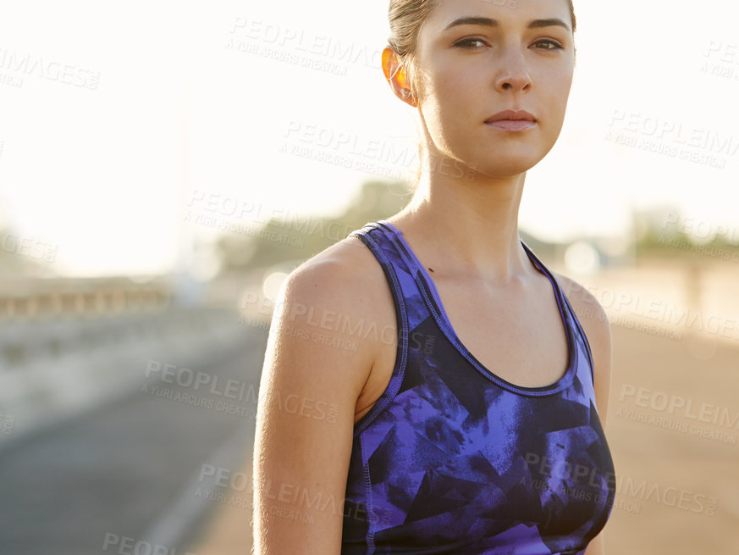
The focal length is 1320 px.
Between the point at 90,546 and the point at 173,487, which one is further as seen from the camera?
the point at 173,487

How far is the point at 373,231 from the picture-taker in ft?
8.36

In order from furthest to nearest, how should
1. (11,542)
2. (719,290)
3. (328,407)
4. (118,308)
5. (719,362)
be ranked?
(719,290) → (118,308) → (719,362) → (11,542) → (328,407)

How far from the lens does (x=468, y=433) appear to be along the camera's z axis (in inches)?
93.5

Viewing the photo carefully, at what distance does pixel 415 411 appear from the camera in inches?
93.0

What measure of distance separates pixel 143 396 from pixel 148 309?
13.8m

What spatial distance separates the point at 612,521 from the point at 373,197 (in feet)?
121

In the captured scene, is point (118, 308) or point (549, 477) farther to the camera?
point (118, 308)

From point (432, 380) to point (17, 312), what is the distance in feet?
92.4

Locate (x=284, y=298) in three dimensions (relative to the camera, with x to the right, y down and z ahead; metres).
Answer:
(-0.15, 0.04, 2.38)

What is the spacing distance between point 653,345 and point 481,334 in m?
40.3

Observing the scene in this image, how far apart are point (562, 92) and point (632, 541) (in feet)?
31.0

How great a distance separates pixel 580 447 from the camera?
2499 mm

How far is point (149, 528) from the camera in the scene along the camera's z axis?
455 inches

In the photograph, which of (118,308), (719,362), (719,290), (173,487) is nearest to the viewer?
(173,487)

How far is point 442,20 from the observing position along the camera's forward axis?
100 inches

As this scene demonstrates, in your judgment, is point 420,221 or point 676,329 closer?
point 420,221

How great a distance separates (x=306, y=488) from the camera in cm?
231

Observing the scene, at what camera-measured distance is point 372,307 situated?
240cm

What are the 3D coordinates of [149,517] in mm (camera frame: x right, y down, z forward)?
(-2018, 2196, 12093)

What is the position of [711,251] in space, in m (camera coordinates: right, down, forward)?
(17.80, -1.40, 70.26)

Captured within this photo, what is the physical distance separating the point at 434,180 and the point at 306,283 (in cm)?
44

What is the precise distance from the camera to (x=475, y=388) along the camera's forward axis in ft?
7.90
